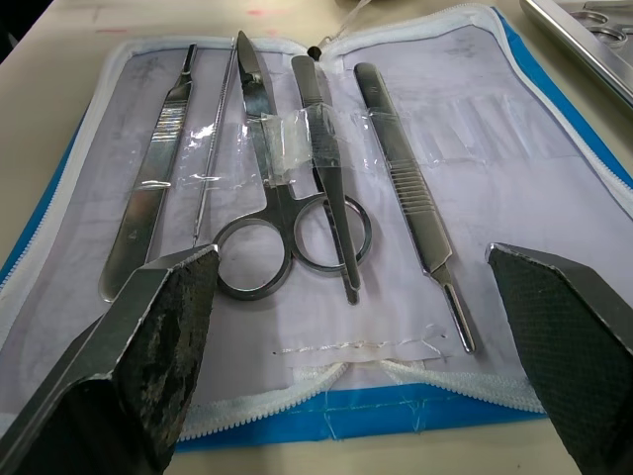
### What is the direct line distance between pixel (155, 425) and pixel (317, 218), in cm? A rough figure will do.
7

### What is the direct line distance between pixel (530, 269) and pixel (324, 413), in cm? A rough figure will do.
5

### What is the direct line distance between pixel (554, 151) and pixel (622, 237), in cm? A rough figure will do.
4

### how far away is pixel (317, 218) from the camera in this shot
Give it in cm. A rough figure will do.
12

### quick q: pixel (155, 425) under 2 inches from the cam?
no

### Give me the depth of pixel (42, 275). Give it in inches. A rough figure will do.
4

